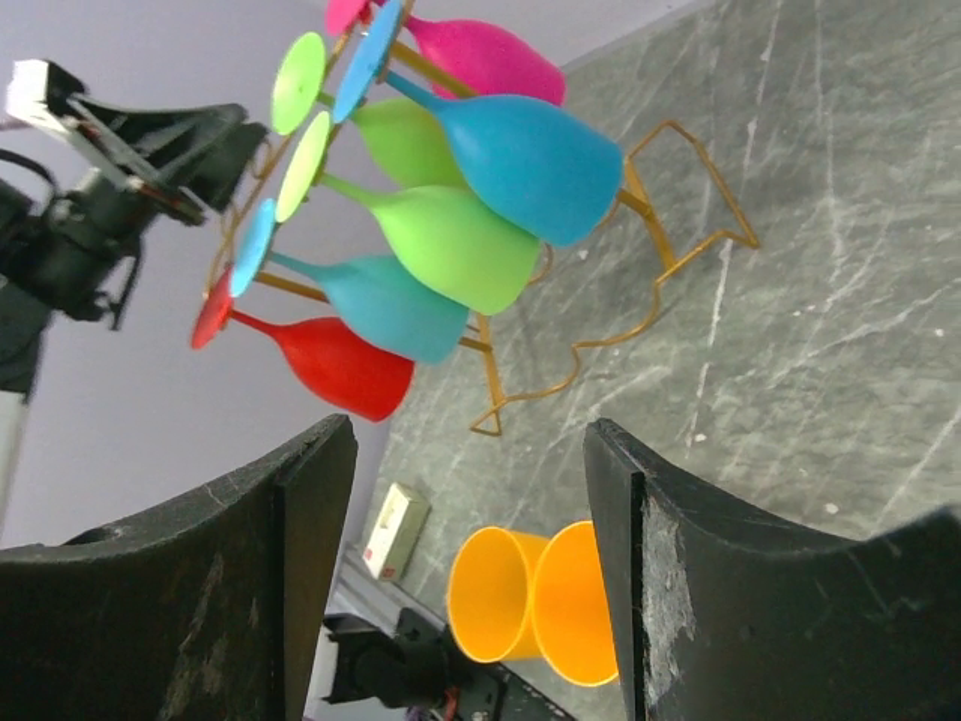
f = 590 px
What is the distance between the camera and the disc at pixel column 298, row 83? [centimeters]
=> about 42.6 centimeters
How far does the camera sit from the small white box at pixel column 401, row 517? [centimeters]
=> about 72.9 centimeters
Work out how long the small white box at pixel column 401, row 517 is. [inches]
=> about 4.6 inches
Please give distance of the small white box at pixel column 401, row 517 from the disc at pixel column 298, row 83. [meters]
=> about 0.500 meters
